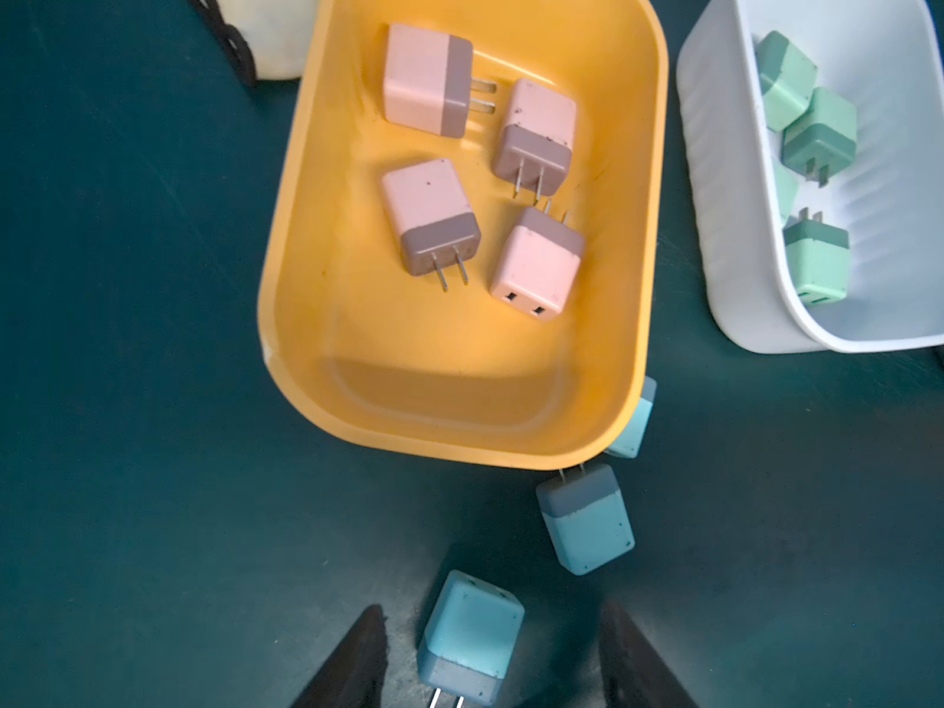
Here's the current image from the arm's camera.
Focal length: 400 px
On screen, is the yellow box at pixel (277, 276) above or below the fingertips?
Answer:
above
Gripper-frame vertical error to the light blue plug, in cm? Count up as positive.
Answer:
-10.0
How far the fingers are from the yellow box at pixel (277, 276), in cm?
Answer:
12.4
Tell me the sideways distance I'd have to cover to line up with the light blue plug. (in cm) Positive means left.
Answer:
1.1
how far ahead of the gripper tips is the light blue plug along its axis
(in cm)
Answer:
5.7
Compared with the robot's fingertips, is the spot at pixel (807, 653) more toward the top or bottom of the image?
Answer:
bottom
